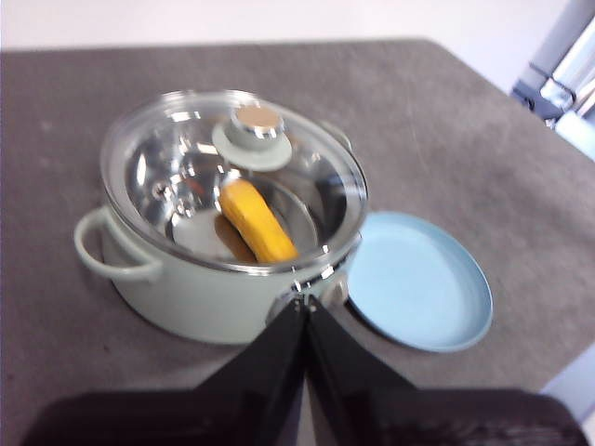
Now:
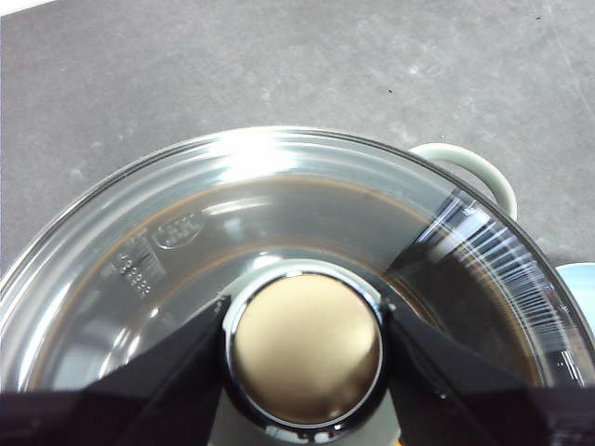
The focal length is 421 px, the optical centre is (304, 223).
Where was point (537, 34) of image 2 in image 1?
[399, 119]
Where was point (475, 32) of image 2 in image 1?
[363, 111]
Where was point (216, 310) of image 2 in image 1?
on the gripper
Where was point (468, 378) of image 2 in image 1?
on the gripper
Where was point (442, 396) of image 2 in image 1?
on the gripper
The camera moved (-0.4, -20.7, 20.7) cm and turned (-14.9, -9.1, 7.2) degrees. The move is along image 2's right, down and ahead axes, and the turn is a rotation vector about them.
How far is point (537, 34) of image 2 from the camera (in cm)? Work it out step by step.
In image 1: (399, 119)
Lens distortion: small
Corrected for the turn = (399, 119) rotated by (14.9, 9.1, -7.2) degrees = (464, -36)
Parallax in x = 464 − 537 = -73 px
Pixels from centre = 464 − 304 = 160 px
Depth = (focal length × move right − pixels from centre × move ahead) / parallax = (421 × (-0.4) − 160 × 20.7) / (-73) = (-168.4 − 3312) / (-73) = -3480.4 / (-73) = 47.7 cm
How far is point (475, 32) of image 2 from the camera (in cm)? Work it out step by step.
In image 1: (363, 111)
Lens distortion: small
Corrected for the turn = (363, 111) rotated by (14.9, 9.1, -7.2) degrees = (420, -37)
Parallax in y = -37 − 32 = -69 px
Pixels from centre = -37 − 223 = -260 px
Depth = (focal length × move down − pixels from centre × move ahead) / parallax = (421 × (-20.7) − (-260) × 20.7) / (-69) = (-8714.7 − (-5382)) / (-69) = -3332.7 / (-69) = 48.3 cm
